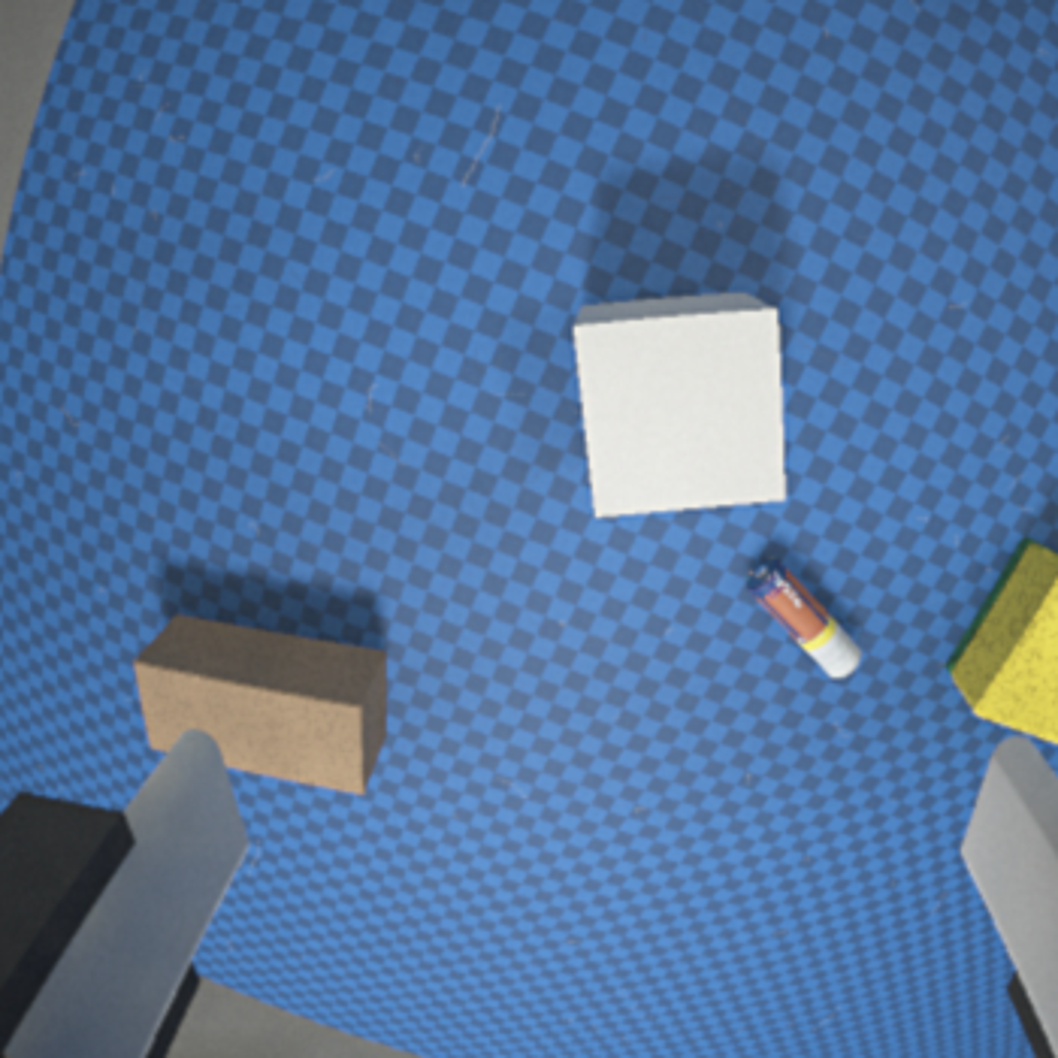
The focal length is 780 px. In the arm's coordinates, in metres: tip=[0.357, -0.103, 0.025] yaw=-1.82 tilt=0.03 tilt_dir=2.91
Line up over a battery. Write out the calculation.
Battery: at (802, 618)
Going straight down, the gripper lands at: (607, 511)
Error right in the picture ≈ 0.066 m
Error up in the picture ≈ -0.051 m
Picture right, in the arm's axes = (cos(yaw), sin(yaw)) = (cos(-1.82), sin(-1.82)) = (-0.247, -0.969)
Picture up, in the arm's axes = (-sin(yaw), cos(yaw)) = (0.969, -0.247)
Move = error right × picture right + error up × picture up = 0.066 × (-0.247, -0.969) + (-0.051) × (0.969, -0.247) = (-0.066, -0.051) m
Target = tip + move = (0.357, -0.103) + (-0.066, -0.051) = (0.291, -0.154) m
Length of the move = √((-0.066)² + (-0.051)²) = 0.083 m
Lined up already (within 0.02 m)? 0.083 ≥ 0.02, so no
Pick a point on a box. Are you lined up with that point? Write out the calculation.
Box: at (267, 699)
Going straight down, the gripper lands at: (607, 511)
Error right in the picture ≈ -0.115 m
Error up in the picture ≈ -0.074 m
Picture right, in the arm's axes = (cos(yaw), sin(yaw)) = (cos(-1.82), sin(-1.82)) = (-0.247, -0.969)
Picture up, in the arm's axes = (-sin(yaw), cos(yaw)) = (0.969, -0.247)
Move = error right × picture right + error up × picture up = -0.115 × (-0.247, -0.969) + (-0.074) × (0.969, -0.247) = (-0.043, 0.130) m
Target = tip + move = (0.357, -0.103) + (-0.043, 0.130) = (0.314, 0.027) m
Length of the move = √((-0.043)² + 0.130²) = 0.137 m
Lined up (within 0.02 m)? 0.137 ≥ 0.02, so no
